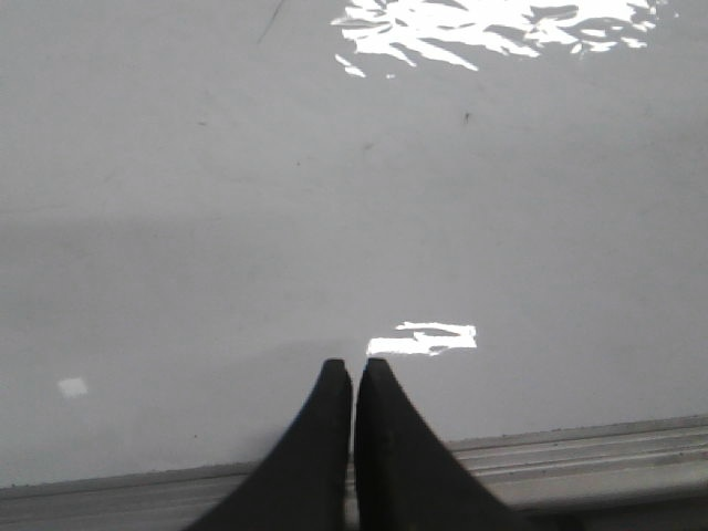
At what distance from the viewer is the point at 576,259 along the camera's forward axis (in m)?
0.166

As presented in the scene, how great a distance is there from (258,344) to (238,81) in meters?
0.081

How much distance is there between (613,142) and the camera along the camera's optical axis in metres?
0.169

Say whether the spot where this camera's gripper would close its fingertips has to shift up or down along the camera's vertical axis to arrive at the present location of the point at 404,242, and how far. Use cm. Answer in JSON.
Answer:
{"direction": "up", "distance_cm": 3.3}

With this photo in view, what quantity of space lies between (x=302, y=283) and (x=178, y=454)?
2.33 inches

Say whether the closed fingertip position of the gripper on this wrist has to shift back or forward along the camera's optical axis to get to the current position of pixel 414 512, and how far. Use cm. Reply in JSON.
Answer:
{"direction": "back", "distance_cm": 5.2}

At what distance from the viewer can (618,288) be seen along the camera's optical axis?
16.5cm

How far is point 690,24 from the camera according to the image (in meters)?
0.173

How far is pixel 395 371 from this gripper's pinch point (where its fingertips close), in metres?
0.047

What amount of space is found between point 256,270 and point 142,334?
0.123 feet

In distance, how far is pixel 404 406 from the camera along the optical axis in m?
0.092

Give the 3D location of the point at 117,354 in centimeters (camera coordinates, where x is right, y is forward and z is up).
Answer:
(-6.8, 15.9, -3.2)

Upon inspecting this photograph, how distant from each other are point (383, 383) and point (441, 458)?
0.078ft

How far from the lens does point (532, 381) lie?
0.531 feet

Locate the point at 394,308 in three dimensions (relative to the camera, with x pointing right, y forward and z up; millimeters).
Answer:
(12, 163, -19)

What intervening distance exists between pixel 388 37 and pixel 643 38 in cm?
8.0

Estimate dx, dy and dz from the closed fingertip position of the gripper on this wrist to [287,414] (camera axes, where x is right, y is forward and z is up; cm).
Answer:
(-1.9, 4.3, -1.7)

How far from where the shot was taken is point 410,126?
169mm

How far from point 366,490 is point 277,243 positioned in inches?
3.49

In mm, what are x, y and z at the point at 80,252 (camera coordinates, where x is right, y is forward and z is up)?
(-81, 162, -3)

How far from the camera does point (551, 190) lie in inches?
6.60

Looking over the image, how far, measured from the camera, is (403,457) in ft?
0.253
